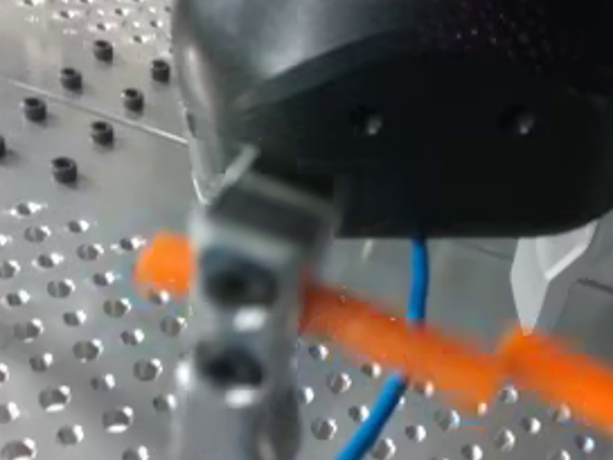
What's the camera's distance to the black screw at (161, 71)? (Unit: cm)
33.3 centimeters
